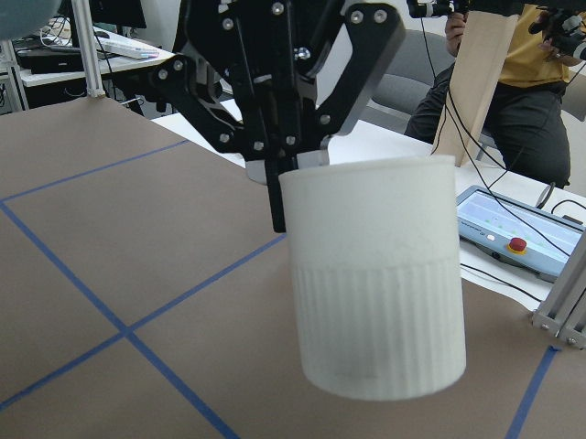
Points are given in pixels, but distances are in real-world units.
The straight-line distance between the point at (473, 198) and the point at (135, 200) is 75.0 cm.
Straight-line distance, the point at (164, 286) to the point at (136, 417): 19.0 cm.
Looking through the camera, the point at (61, 235) is about 65.7 cm away.
